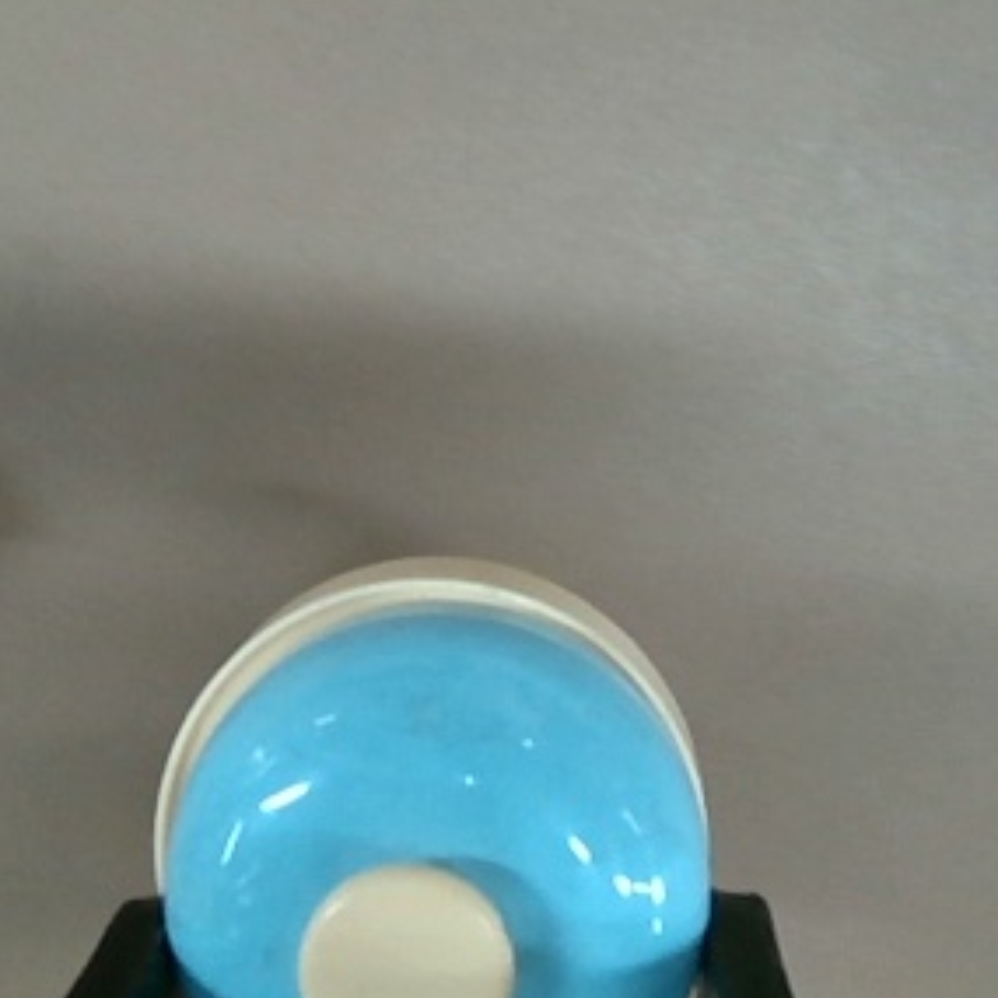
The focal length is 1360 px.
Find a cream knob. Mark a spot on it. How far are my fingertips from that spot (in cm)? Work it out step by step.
Where the fingertips would meet: pixel (440, 957), depth ≈ 16.4 cm
Cream knob: pixel (411, 971), depth ≈ 12.5 cm
Ahead = object depth − fingertip depth = 12.5 − 16.4 = -3.9 cm
Right of the fingertips ≈ 0.0 cm
Down from the fingertips ≈ -1.3 cm
Distance = √(ahead² + right² + down²) = √((-3.9)² + 0.0² + (-1.3)²) = 4.1 cm
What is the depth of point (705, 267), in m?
0.245
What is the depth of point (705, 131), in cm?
24.2
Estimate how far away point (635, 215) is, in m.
0.244
